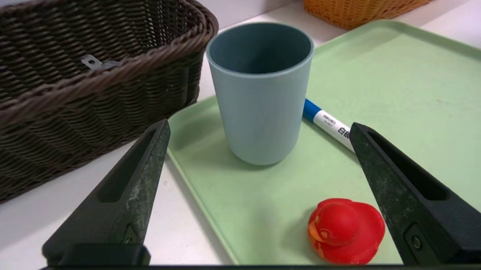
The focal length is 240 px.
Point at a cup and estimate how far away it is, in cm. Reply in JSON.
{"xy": [260, 93], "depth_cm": 15.3}
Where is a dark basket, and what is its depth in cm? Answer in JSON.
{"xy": [93, 86], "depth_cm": 16.9}
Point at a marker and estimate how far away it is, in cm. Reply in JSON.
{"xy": [331, 125], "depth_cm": 23.4}
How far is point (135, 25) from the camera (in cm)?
32.6
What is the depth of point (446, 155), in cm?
22.1
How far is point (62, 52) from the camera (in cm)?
29.8
